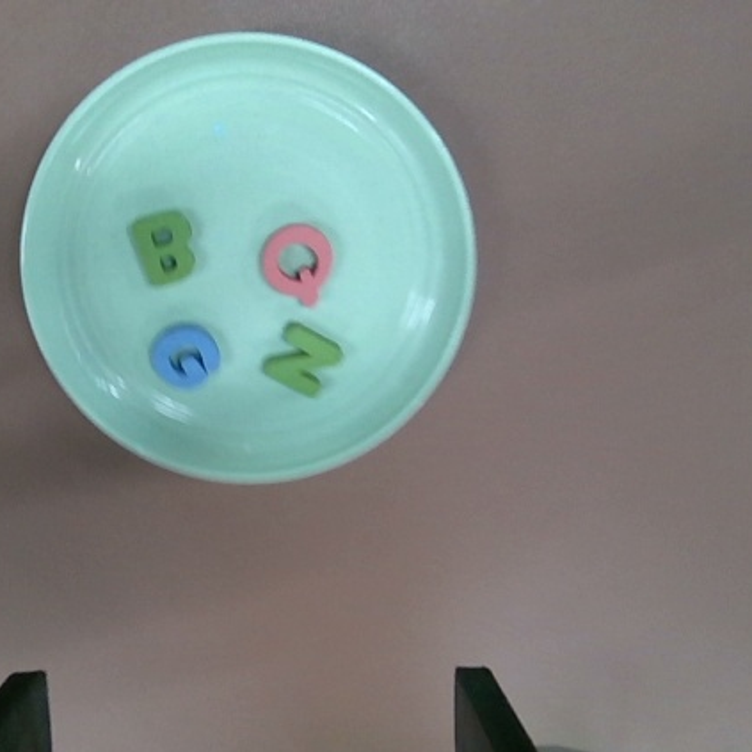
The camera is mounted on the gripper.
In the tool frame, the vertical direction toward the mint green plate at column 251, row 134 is up.
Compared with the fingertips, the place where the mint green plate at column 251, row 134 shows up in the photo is higher.
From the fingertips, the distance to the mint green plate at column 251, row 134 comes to 0.23 meters.
